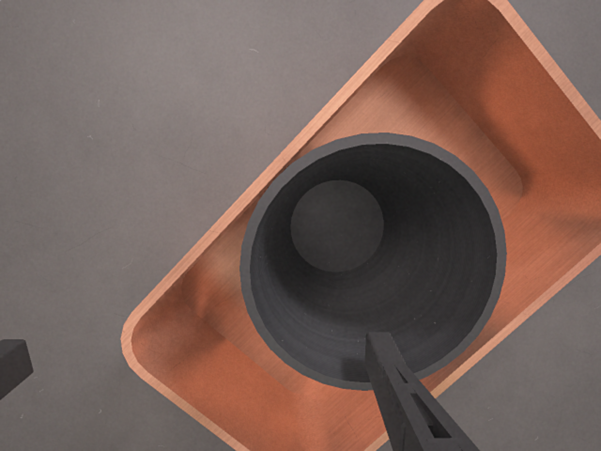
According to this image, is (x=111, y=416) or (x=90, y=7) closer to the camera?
(x=90, y=7)

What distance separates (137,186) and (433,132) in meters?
0.161

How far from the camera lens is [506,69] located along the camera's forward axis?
0.115 metres

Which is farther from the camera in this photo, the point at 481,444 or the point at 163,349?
the point at 481,444

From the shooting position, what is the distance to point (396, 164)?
0.103 meters

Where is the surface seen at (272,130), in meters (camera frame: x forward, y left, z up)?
(0.157, 0.015, 0.051)

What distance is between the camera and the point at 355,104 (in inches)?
6.05

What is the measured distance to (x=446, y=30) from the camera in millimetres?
121

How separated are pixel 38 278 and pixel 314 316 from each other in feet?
0.525

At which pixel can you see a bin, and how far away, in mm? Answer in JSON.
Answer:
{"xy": [446, 101], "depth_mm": 155}

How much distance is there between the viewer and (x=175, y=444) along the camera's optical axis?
0.190m

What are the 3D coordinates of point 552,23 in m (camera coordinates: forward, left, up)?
(0.153, -0.129, 0.103)

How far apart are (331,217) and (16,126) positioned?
16.9 centimetres

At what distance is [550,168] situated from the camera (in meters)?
0.140

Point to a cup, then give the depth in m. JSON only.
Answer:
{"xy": [372, 257], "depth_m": 0.163}

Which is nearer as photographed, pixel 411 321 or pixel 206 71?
pixel 411 321

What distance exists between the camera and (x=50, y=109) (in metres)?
0.152

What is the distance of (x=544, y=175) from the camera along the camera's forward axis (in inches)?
5.77

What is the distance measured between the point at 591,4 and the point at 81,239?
0.295 m
